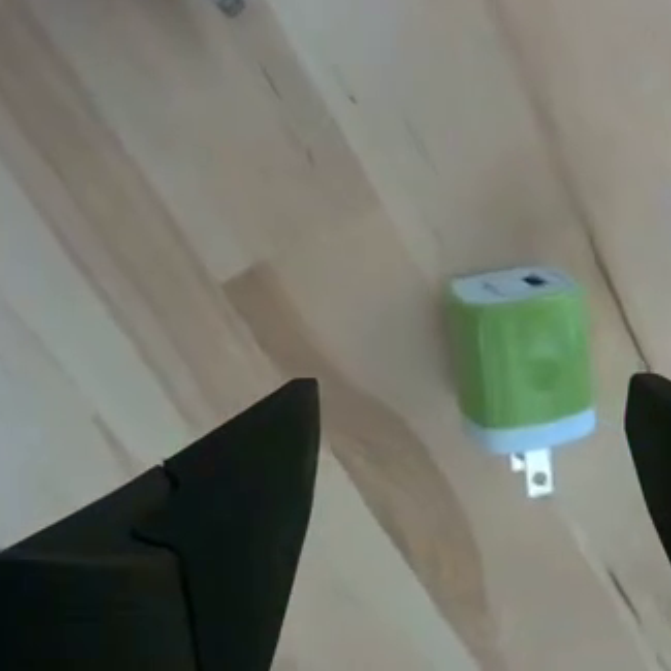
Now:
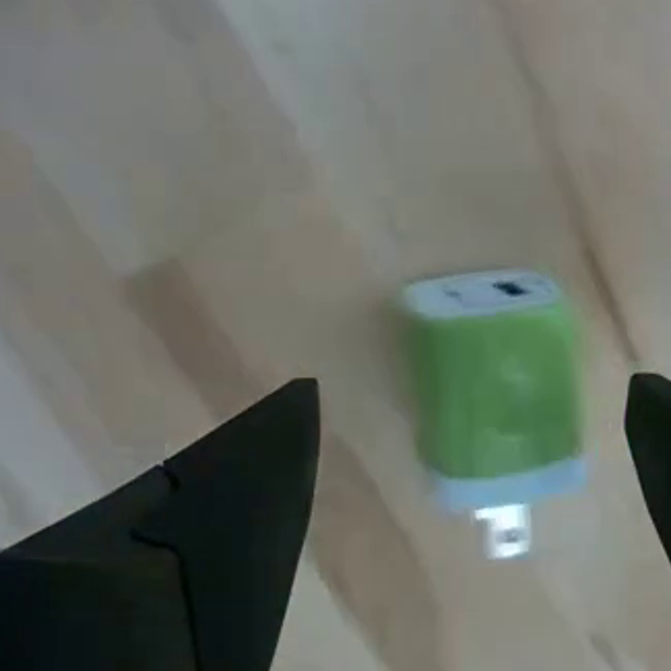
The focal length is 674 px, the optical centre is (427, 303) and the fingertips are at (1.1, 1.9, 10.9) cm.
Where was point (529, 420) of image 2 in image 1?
[550, 381]
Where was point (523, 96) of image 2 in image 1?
[540, 129]
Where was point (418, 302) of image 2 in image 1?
[460, 293]
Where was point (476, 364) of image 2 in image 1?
[507, 339]
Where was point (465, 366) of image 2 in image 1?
[498, 341]
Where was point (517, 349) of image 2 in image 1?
[540, 328]
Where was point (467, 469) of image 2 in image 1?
[499, 421]
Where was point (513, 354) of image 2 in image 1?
[536, 331]
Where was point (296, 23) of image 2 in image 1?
[361, 78]
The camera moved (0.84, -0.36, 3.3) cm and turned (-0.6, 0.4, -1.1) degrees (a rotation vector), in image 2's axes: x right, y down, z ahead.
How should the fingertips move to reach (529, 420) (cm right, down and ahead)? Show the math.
In image 1: (550, 381)
Lens distortion: small
Without the rotation = (550, 381) rotated by (0.6, -0.4, 1.1) degrees = (544, 376)
Shift in y = 376 - 420 = -44 px
Pixels from centre = 376 - 303 = 73 px
Depth = (focal length * move down - pixels from centre * move ahead) / shift = (674 * (-0.36) - 73 * 3.3) / (-44) = (-242.64 - 240.9) / (-44) = -483.54 / (-44) = 11.0 cm
Right of the camera = (x - centre x) * depth / focal length = (529 - 427) * 11.0 / 674 = 1.7 cm
Down from the camera = (y - centre y) * depth / focal length = (420 - 303) * 11.0 / 674 = 1.9 cm
From the fingertips = (right, down, depth) - fingertips = (1.7, 1.9, 11.0) - (1.1, 1.9, 10.9) = (0.6, 0.0, 0.1) cm
Would the fingertips close on that exact spot? yes
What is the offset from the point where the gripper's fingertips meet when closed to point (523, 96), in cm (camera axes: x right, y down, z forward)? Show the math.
In image 1: (540, 129)
Lens distortion: small
Without the rotation = (540, 129) rotated by (0.6, -0.4, 1.1) degrees = (539, 124)
Shift in y = 124 - 96 = 28 px
Pixels from centre = 124 - 303 = -179 px
Depth = (focal length * move down - pixels from centre * move ahead) / shift = (674 * (-0.36) - (-179) * 3.3) / 28 = (-242.64 - (-590.7)) / 28 = 348.06 / 28 = 12.4 cm
Right of the camera = (x - centre x) * depth / focal length = (523 - 427) * 12.4 / 674 = 1.8 cm
Down from the camera = (y - centre y) * depth / focal length = (96 - 303) * 12.4 / 674 = -3.8 cm
From the fingertips = (right, down, depth) - fingertips = (1.8, -3.8, 12.4) - (1.1, 1.9, 10.9) = (0.7, -5.7, 1.5) cm
Would the fingertips close on that exact spot? no
